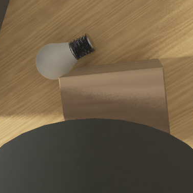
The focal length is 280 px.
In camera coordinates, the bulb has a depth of one hundred eighty-seven millimetres.
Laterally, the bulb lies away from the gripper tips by twenty-one millimetres left.
